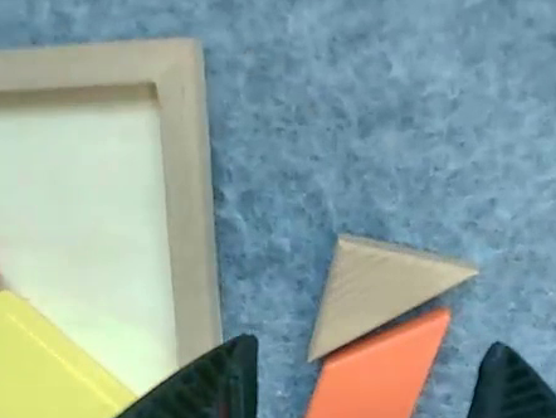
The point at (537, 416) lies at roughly 9 centimeters from the camera.
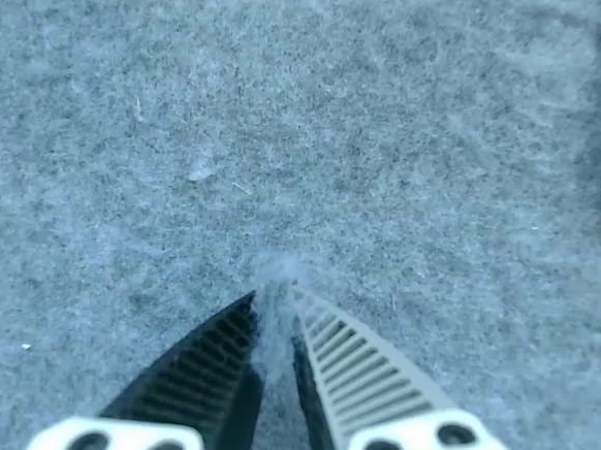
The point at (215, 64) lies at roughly 14 centimeters from the camera.
